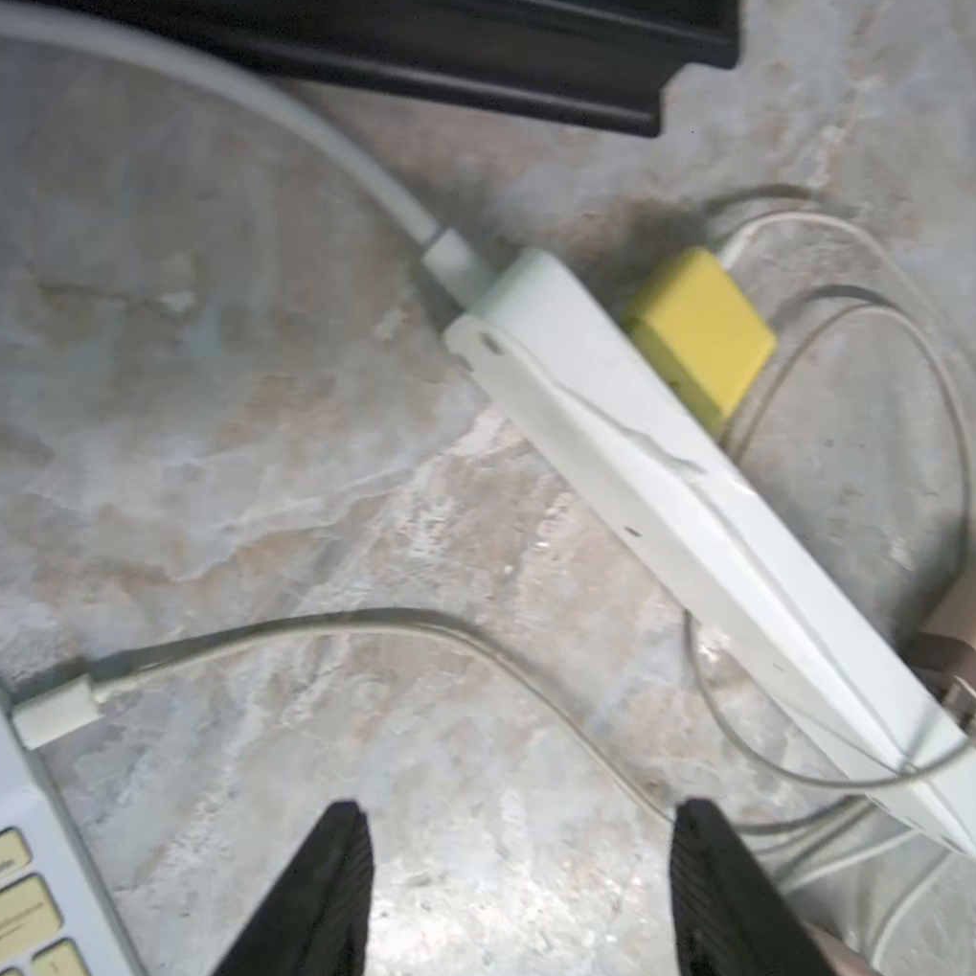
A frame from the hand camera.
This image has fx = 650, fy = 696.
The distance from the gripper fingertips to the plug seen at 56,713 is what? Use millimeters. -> 129
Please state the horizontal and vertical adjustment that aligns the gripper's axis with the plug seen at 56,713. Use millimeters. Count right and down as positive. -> -113, 34
